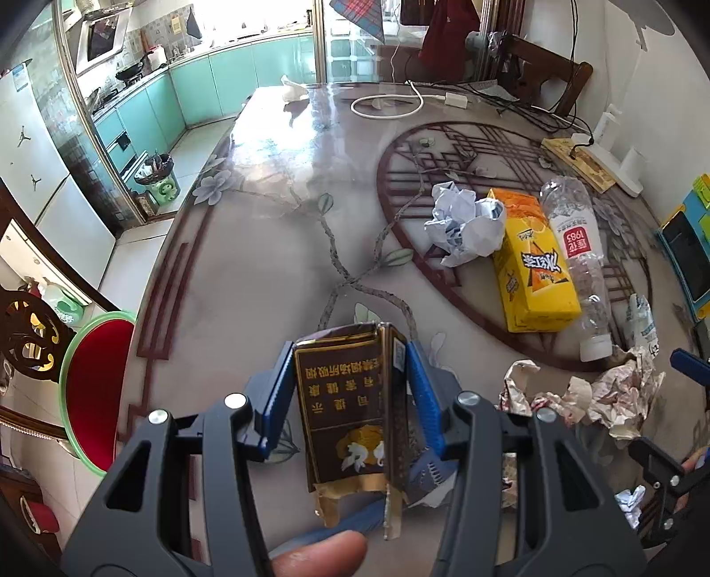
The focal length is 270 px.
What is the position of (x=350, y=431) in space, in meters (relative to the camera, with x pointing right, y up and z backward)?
(-0.001, -0.061, -0.097)

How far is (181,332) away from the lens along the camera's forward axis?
0.190 metres

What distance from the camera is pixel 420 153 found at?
1.059 ft

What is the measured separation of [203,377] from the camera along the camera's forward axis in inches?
6.74

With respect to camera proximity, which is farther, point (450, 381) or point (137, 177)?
point (137, 177)

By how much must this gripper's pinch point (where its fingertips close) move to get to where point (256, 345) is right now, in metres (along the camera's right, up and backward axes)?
(-0.071, -0.014, -0.056)

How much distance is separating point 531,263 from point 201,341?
10.37 inches

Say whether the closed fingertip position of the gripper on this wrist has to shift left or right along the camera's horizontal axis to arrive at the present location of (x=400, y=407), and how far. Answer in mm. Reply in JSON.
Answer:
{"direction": "right", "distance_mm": 20}

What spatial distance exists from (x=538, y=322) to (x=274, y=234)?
238 mm

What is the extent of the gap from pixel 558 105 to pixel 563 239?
0.722m

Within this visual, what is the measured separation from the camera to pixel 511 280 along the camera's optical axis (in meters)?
0.189

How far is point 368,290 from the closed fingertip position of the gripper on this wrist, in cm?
8.6

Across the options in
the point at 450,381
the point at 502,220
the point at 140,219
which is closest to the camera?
the point at 450,381

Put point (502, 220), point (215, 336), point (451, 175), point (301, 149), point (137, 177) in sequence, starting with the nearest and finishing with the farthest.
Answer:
point (502, 220) < point (215, 336) < point (451, 175) < point (301, 149) < point (137, 177)

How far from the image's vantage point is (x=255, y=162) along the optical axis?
0.317m

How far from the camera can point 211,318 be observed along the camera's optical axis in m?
0.198

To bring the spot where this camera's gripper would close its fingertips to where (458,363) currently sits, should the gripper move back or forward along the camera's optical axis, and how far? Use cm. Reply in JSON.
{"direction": "forward", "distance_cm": 4.8}

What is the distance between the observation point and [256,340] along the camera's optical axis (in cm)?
18.9

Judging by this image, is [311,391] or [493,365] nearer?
[311,391]

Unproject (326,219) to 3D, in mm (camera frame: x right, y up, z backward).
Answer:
(-26, 57, -255)

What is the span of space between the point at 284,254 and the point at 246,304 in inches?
2.19

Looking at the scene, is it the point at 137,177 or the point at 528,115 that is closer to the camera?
the point at 528,115

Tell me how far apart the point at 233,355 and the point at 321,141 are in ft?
0.969

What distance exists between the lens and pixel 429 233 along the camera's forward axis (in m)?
0.214

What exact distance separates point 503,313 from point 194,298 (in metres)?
0.261

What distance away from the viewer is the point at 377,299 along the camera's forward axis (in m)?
0.207

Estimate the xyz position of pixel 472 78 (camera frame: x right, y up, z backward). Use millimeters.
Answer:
(507, 853, -849)
